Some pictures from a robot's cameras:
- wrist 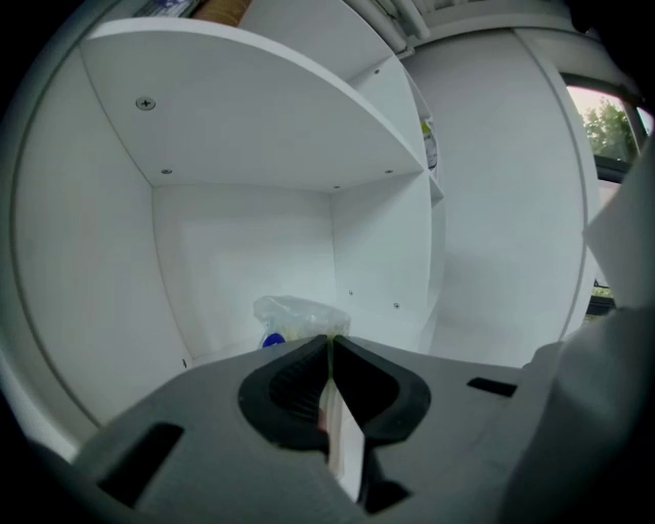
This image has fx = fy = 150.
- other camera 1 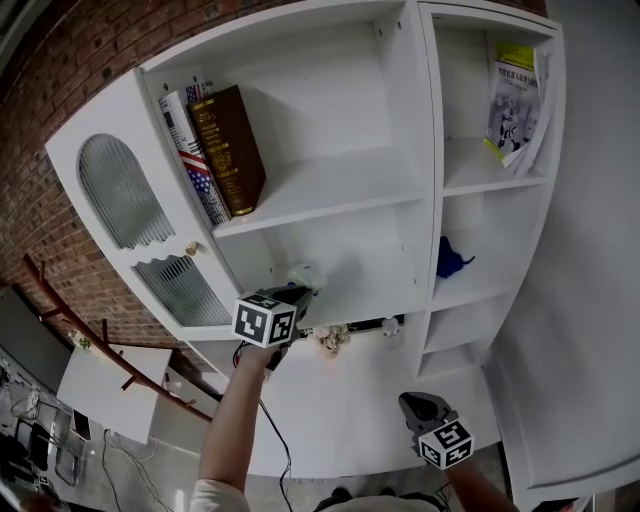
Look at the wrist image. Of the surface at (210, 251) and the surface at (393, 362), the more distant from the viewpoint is the surface at (210, 251).
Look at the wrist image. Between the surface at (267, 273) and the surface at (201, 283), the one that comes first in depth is the surface at (201, 283).
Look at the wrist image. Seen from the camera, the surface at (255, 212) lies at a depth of 0.266 m.
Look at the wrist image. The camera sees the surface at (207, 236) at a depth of 0.215 m.
